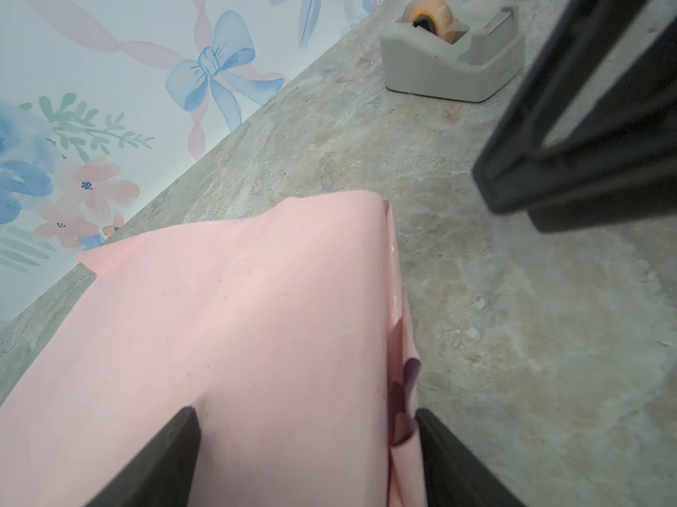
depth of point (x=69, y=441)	0.107 m
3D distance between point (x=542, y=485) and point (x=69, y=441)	0.190 m
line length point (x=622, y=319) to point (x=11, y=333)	0.613 m
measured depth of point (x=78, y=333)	0.149 m
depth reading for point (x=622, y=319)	0.137 m
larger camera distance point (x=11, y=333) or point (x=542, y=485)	point (x=11, y=333)
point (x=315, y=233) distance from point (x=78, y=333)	0.153 m
